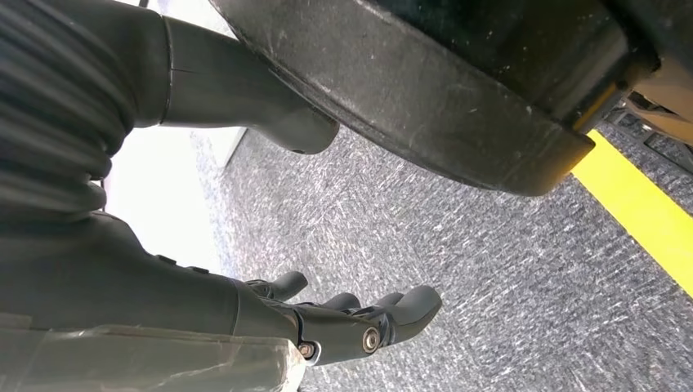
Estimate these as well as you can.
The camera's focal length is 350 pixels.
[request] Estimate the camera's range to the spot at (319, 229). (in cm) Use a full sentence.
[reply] Along the camera's viewing axis, the spot at (319, 229) is 107.1 cm out.
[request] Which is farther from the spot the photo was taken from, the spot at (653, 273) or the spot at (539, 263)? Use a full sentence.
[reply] Of the spot at (653, 273) and the spot at (539, 263), the one farther from the camera is the spot at (539, 263).
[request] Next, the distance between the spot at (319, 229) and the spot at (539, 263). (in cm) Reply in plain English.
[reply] Straight-line distance, the spot at (319, 229) to the spot at (539, 263): 60.9 cm.
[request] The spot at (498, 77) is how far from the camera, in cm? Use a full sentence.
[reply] The distance from the camera to the spot at (498, 77) is 6.6 cm.
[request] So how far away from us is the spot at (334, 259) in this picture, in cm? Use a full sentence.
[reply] From the lens, the spot at (334, 259) is about 101.5 cm away.
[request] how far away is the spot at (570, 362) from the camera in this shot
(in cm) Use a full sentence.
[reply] As far as I can tell, the spot at (570, 362) is 60.5 cm from the camera.
